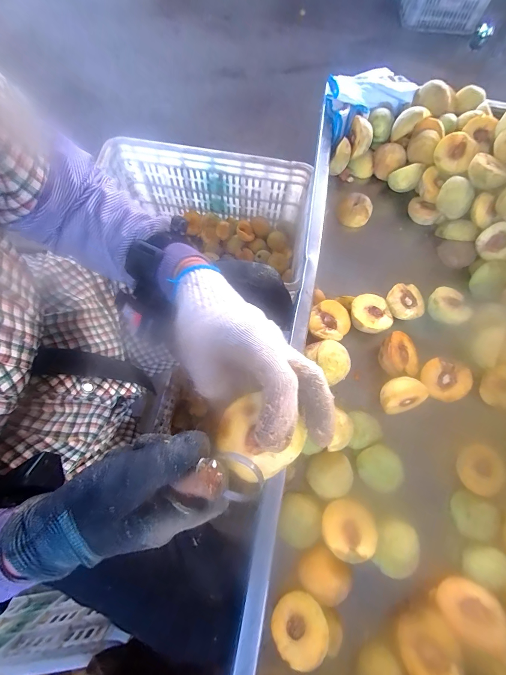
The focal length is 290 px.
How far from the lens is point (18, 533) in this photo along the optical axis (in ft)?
0.576

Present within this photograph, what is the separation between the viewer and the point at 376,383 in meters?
0.456

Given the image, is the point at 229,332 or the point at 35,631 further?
the point at 35,631

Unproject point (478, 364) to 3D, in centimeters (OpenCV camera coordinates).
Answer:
(33.6, 4.0, 43.8)

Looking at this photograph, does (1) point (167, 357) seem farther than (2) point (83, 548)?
Yes

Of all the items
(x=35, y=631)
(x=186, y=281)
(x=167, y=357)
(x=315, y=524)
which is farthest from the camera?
(x=35, y=631)

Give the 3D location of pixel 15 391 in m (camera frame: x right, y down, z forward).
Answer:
(-0.197, 0.045, 0.245)

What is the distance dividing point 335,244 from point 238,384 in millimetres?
452

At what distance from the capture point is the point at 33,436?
0.300 metres

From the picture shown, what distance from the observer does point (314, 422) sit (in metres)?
0.209

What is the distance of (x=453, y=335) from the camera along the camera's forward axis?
477 millimetres

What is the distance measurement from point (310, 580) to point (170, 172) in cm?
91.1

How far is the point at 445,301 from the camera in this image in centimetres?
45.0

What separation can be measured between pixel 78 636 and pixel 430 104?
1116mm

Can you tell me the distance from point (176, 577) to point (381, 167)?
2.273ft

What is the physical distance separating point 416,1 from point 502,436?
2.177 meters

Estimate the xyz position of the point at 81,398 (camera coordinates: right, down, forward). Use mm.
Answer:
(-200, 71, 344)

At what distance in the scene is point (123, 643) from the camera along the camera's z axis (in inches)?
17.09

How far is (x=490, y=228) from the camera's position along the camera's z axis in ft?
1.550

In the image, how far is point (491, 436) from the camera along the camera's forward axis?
410 millimetres

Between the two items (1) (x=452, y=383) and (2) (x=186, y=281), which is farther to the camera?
(1) (x=452, y=383)

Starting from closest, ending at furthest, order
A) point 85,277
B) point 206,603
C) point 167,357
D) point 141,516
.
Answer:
point 141,516
point 206,603
point 85,277
point 167,357

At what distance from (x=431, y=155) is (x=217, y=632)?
2.418 feet
